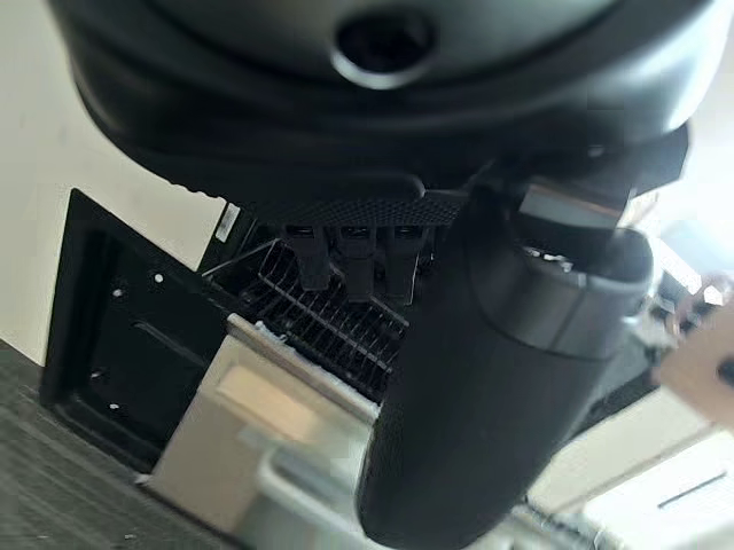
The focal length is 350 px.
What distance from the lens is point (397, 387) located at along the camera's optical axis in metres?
0.079

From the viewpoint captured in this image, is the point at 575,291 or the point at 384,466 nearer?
the point at 575,291

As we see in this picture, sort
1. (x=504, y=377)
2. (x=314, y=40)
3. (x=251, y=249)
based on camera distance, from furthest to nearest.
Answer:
1. (x=251, y=249)
2. (x=504, y=377)
3. (x=314, y=40)

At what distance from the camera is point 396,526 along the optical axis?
0.279 ft

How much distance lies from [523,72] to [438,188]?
2.2 cm

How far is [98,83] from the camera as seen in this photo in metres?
0.047

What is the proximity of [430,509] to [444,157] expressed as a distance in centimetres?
7.5

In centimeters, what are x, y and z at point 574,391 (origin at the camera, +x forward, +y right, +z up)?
(6.0, 3.3, -1.8)

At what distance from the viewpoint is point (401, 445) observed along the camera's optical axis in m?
0.077

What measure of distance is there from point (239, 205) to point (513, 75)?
0.054 metres

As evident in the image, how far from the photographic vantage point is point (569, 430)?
2.57 inches

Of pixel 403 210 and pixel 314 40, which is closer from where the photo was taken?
pixel 314 40

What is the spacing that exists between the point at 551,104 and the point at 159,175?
0.212ft

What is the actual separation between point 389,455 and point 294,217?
5.8 centimetres

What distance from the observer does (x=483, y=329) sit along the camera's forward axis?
62 millimetres

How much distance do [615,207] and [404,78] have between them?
0.125 ft

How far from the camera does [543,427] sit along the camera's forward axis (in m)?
0.064

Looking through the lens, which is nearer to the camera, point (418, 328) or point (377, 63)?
point (377, 63)

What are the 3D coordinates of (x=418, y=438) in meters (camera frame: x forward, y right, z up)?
(0.075, 0.007, -0.032)

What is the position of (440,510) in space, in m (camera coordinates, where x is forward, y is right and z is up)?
(0.078, 0.013, -0.050)

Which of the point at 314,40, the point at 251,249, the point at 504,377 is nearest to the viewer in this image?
the point at 314,40

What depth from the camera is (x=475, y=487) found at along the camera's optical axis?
73 mm

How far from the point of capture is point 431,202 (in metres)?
0.068
